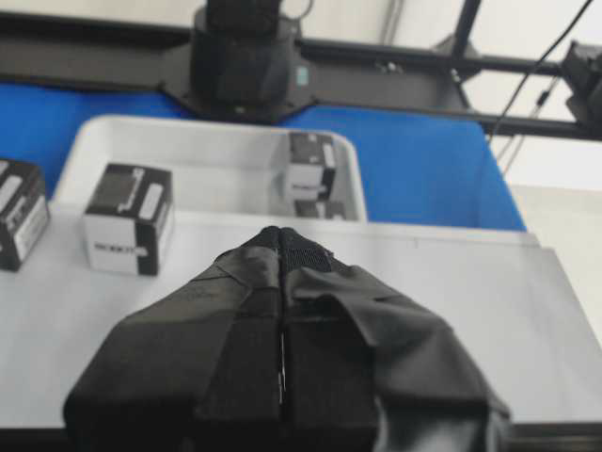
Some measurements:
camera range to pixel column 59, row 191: 54 centimetres
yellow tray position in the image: no yellow tray in view
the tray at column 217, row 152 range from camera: 65 centimetres
